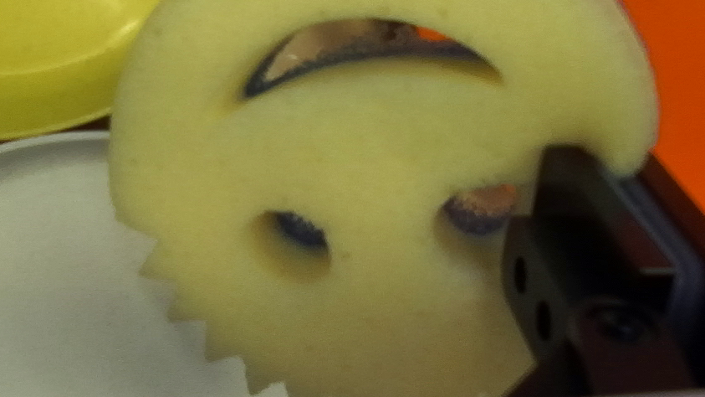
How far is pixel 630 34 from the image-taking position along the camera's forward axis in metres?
0.15

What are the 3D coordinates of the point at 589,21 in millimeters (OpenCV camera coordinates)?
(36, -27, 144)

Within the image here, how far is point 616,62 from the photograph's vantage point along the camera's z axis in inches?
5.77

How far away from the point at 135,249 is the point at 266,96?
0.526ft

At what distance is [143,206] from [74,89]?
0.12 meters

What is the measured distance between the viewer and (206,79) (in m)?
0.15

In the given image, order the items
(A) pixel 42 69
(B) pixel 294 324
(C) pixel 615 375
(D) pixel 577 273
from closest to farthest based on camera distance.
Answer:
1. (C) pixel 615 375
2. (D) pixel 577 273
3. (B) pixel 294 324
4. (A) pixel 42 69

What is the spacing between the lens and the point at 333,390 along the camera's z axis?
184mm

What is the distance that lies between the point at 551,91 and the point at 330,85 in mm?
36

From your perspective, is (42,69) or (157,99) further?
(42,69)

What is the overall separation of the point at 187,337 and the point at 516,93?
19.3cm

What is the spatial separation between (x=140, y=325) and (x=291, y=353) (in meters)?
0.14

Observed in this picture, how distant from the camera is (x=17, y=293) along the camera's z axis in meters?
0.31

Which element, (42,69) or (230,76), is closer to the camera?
(230,76)

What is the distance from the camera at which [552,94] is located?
149 millimetres

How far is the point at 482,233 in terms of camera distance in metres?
0.17

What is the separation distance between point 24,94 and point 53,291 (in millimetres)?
73

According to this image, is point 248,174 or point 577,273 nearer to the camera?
point 577,273

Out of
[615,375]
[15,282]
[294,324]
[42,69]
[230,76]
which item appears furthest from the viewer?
[15,282]

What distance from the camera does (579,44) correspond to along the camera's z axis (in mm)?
145

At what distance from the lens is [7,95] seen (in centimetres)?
27.6

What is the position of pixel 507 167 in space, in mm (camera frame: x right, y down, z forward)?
(26, -5, 156)

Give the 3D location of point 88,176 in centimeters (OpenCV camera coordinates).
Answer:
(-8.9, -0.8, 29.1)
